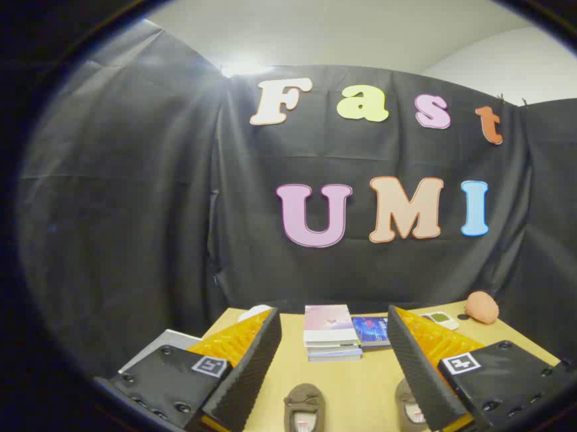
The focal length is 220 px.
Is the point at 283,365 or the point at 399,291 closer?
the point at 283,365

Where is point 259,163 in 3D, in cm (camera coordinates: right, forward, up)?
(-14.9, 102.3, 28.5)

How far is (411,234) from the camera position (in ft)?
2.884

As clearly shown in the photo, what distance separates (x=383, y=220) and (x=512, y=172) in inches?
35.47

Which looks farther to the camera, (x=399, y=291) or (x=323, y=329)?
(x=399, y=291)

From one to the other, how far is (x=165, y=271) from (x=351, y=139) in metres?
1.037

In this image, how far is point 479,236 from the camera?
79.2cm

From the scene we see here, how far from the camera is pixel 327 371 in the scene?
459mm

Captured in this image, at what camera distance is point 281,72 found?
3.317 feet

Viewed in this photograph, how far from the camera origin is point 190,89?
2.570ft

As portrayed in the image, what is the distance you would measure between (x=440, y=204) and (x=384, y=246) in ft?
1.194

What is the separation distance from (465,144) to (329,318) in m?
1.153

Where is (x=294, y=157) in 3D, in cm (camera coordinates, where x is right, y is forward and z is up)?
(1.8, 98.7, 31.0)

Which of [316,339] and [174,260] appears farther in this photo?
[174,260]

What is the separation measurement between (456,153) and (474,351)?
116.2 centimetres

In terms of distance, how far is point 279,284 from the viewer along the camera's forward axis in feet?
3.287

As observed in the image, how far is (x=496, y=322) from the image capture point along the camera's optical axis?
1.510 ft

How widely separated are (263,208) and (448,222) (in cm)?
88.6

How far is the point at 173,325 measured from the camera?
0.721 metres

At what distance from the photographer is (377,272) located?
2.992 ft

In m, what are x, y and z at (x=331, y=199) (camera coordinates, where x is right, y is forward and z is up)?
(0.187, 0.955, 0.084)
